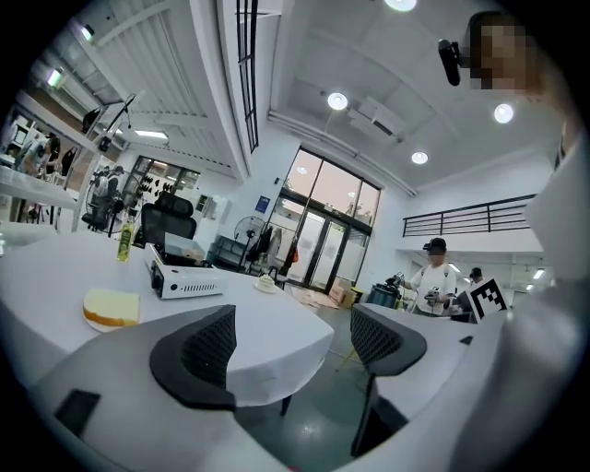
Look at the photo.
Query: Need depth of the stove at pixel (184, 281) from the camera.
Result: 0.36 m
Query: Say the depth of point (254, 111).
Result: 2.63 m
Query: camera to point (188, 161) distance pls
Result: 3.52 m
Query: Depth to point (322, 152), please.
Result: 4.46 m
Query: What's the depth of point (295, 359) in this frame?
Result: 0.35 m
